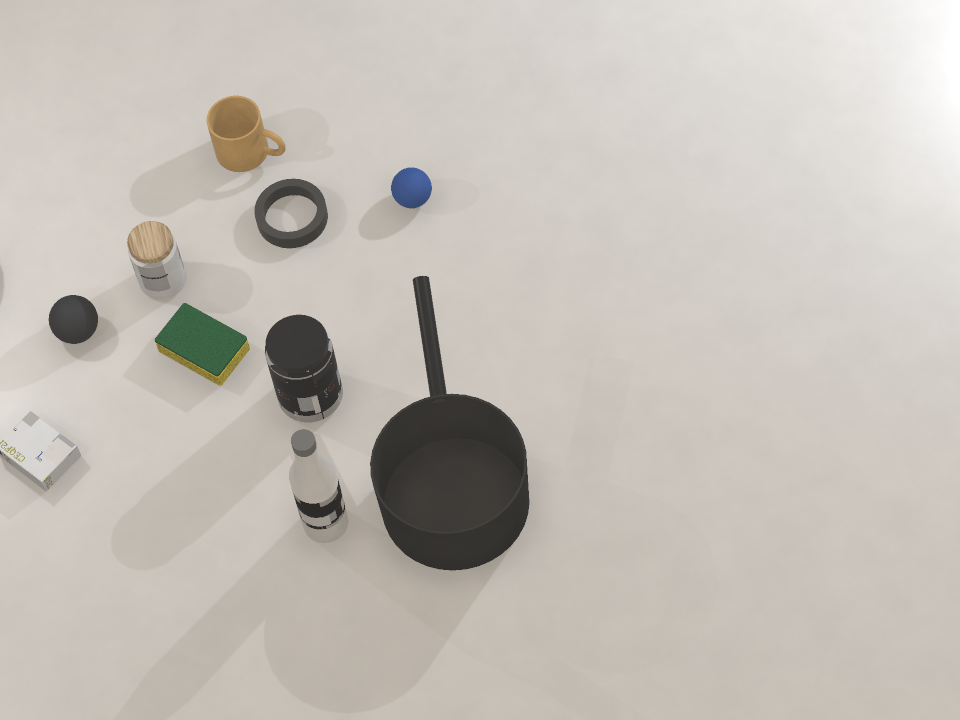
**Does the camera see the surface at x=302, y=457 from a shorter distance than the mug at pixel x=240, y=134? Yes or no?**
Yes.

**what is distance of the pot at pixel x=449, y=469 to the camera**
11.3 feet.

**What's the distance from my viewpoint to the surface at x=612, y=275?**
11.7 feet.

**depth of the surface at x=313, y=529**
11.1 feet.

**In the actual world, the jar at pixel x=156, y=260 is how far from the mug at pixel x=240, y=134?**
1.0 feet.

